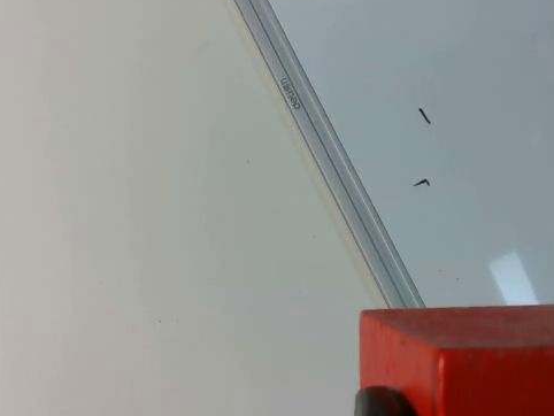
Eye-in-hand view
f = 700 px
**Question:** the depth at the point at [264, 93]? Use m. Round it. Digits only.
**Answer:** 0.44

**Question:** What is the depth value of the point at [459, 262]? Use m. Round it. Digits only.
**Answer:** 0.40

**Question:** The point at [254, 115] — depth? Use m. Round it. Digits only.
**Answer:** 0.43

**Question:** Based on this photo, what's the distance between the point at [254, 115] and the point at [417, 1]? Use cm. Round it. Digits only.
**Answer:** 13

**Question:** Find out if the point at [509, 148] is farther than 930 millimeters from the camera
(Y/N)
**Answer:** N.

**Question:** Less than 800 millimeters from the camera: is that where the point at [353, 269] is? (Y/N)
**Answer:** Y.

